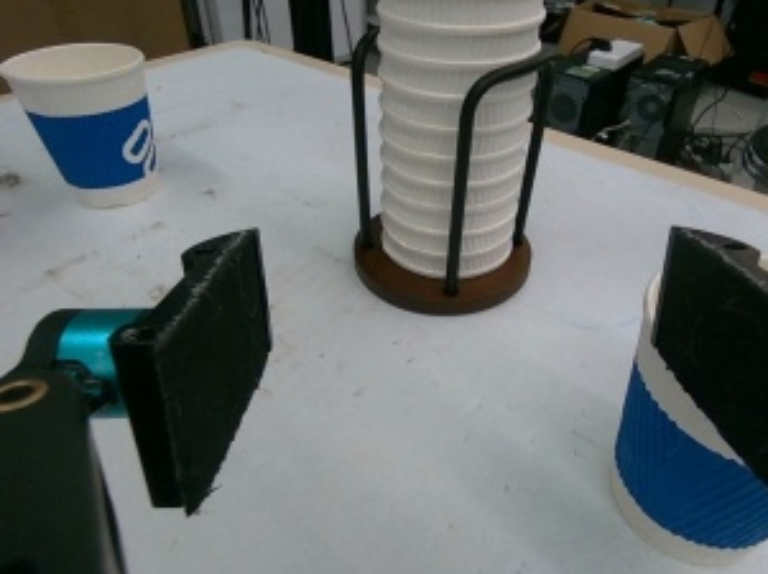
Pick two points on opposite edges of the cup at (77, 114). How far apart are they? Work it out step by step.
Actual span ≈ 11.8 cm
Edge pixels: (68, 44), (89, 206)
Span in pixels = √((89 − 68)² + (206 − 44)²) = 163 px
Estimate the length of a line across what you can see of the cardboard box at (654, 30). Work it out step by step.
Actual span ≈ 68.5 cm
Edge pixels: (566, 23), (726, 37)
Span in pixels = √((726 − 566)² + (37 − 23)²) = 161 px
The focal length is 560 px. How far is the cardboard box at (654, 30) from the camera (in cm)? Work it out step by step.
Distance from the camera = focal length × actual span ÷ span in pixels = 560 × 68.5 ÷ 161 = 238.3 cm
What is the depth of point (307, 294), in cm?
31.4
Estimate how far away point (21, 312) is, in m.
0.298
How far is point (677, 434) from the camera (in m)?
0.165
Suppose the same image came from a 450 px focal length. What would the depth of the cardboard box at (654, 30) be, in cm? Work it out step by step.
Distance from the camera = focal length × actual span ÷ span in pixels = 450 × 68.5 ÷ 161 = 191.5 cm
